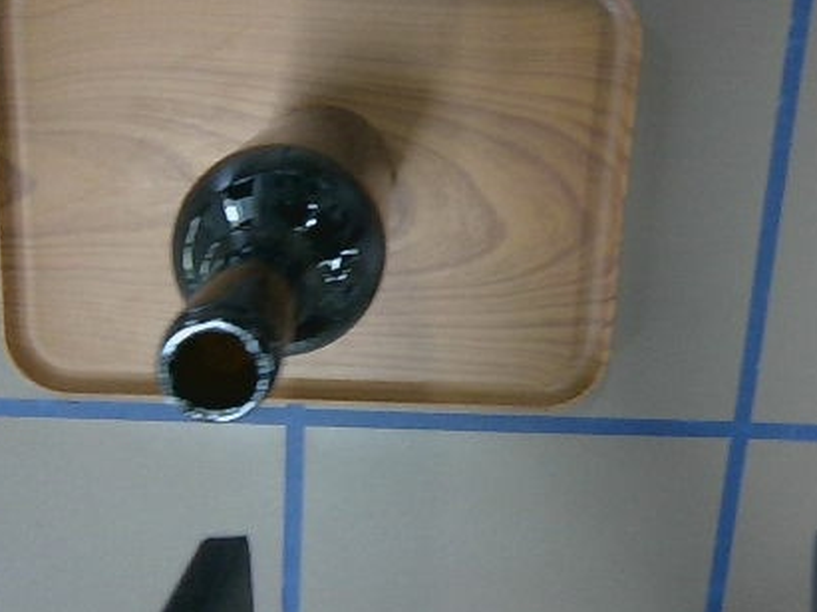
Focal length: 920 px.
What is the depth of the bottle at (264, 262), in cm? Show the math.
Real size ≈ 6.9 cm
Edge pixels: (173, 252), (381, 276)
Size in the image = √((381 − 173)² + (276 − 252)²) = 209 px
Distance from the camera = focal length × real size / size in the image = 920 × 6.9 / 209 = 30.4 cm
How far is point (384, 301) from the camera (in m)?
0.477
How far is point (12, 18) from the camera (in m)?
0.435
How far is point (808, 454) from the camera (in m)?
0.510
